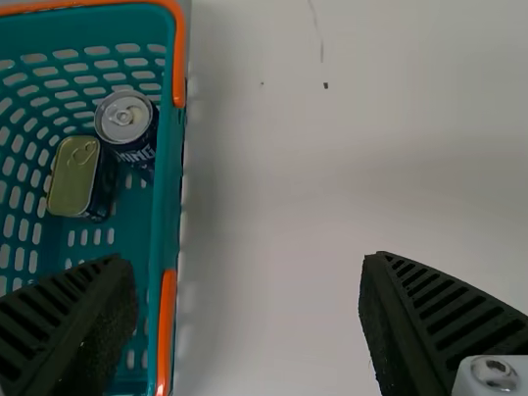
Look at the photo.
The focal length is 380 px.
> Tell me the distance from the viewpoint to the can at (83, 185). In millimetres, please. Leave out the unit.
443
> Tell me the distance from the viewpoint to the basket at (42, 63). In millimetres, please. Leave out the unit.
396
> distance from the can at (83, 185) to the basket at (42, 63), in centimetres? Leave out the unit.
13.3
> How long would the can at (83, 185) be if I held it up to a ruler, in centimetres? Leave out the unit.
10.1
